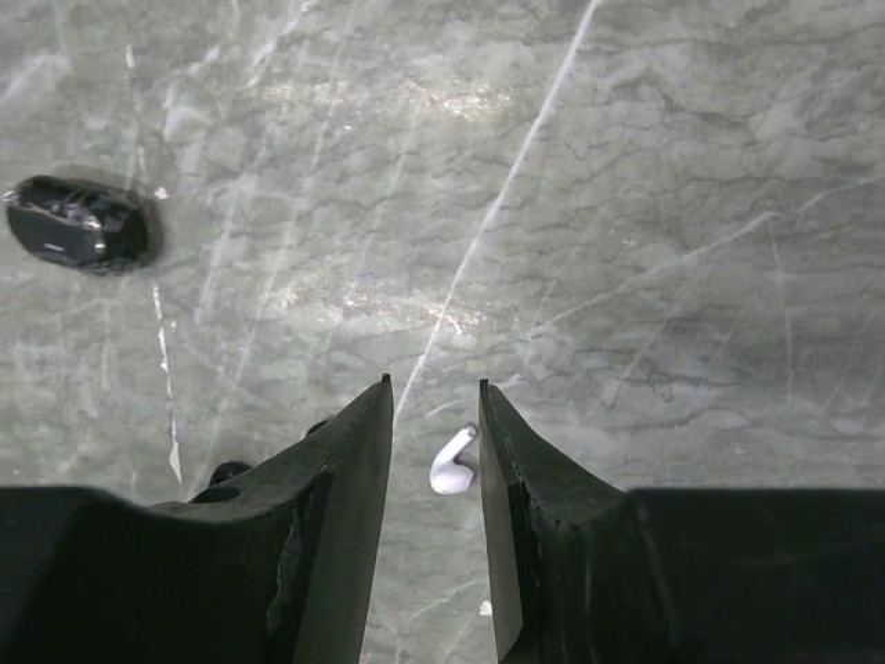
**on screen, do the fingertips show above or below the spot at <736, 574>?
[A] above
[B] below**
A

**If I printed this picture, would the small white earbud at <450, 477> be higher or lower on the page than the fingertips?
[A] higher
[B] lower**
B

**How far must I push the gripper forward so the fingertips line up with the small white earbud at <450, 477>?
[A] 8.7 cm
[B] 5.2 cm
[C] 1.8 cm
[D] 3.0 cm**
C

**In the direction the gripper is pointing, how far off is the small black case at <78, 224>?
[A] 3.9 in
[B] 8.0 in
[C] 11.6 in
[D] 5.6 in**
A

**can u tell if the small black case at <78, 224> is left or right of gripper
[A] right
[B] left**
B

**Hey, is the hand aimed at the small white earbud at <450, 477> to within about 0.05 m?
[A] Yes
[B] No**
B

